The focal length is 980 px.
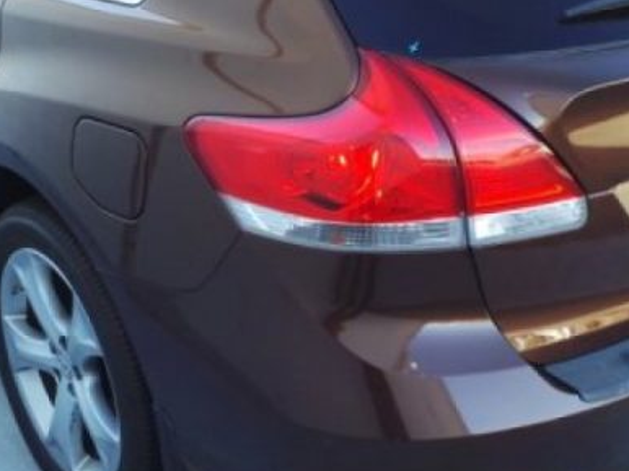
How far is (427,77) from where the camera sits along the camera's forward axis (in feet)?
5.20

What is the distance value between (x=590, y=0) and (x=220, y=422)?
102cm

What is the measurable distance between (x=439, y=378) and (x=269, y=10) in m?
0.68

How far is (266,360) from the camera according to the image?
1.69 meters

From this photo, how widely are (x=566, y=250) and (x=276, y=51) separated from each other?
1.97 feet

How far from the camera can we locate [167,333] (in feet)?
6.09

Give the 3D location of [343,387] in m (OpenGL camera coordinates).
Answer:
(0.05, -0.25, -1.63)

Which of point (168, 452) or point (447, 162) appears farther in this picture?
point (168, 452)

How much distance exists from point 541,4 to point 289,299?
0.69 meters

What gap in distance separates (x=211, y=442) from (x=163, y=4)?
828 millimetres

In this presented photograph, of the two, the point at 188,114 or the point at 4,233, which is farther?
the point at 4,233

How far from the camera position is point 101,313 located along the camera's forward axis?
2.04 meters

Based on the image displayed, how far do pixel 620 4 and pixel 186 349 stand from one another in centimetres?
101

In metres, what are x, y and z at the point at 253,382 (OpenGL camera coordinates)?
(-0.11, -0.25, -1.71)

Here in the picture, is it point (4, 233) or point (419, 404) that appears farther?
point (4, 233)

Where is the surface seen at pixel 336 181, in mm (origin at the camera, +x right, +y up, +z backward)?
(35, 87, -1585)

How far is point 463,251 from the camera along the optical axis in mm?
1615

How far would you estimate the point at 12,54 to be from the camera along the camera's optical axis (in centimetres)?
218

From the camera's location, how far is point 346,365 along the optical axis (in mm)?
1619

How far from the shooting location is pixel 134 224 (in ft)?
6.07

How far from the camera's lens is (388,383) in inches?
63.5
